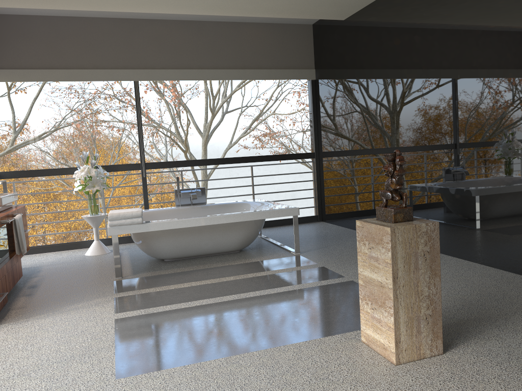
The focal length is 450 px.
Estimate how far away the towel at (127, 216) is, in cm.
441.7
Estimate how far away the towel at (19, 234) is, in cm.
409.7
